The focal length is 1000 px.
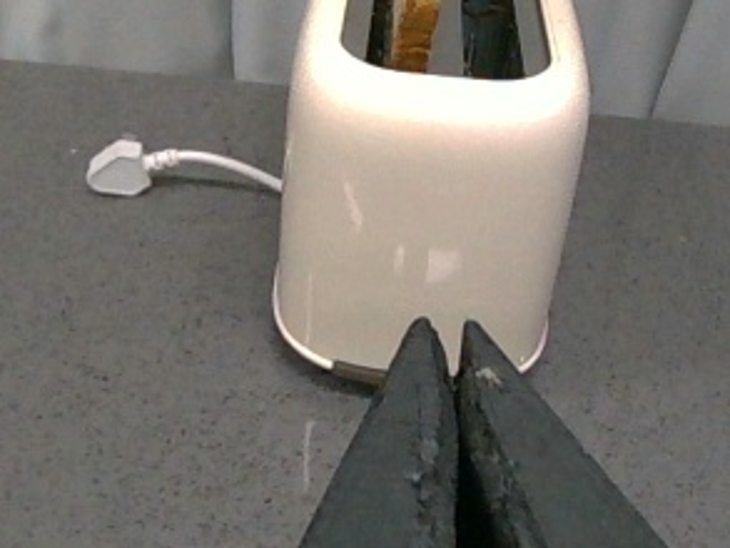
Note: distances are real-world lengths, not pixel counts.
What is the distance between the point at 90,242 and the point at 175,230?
1.90 inches

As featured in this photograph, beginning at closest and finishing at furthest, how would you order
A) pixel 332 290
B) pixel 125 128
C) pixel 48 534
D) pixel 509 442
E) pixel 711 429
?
pixel 509 442
pixel 48 534
pixel 332 290
pixel 711 429
pixel 125 128

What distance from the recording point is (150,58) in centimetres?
72.3

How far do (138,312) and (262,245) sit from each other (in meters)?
0.087

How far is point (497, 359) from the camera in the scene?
0.301ft

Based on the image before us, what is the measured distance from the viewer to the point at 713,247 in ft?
1.980

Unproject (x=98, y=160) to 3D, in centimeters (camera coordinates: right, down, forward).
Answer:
(-16.0, -6.9, 59.0)

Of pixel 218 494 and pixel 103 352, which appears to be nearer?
pixel 218 494

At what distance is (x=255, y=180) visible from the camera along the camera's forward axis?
61.7 cm

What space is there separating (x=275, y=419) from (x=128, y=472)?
0.071 m

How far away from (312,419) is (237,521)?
65 millimetres

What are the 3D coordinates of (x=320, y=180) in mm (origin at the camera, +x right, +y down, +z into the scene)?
(-19, -40, 418)

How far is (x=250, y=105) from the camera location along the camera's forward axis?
690mm

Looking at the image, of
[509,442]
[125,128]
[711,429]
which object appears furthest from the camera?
[125,128]

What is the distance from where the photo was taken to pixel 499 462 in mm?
80

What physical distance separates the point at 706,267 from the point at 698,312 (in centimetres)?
4.4

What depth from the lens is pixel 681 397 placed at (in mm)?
504

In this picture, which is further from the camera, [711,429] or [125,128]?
[125,128]

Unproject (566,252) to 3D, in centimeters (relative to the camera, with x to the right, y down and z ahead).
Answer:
(11.8, -1.3, 58.8)

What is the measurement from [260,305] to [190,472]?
0.113 m

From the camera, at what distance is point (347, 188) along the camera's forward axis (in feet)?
1.355

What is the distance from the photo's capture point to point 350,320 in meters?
0.454
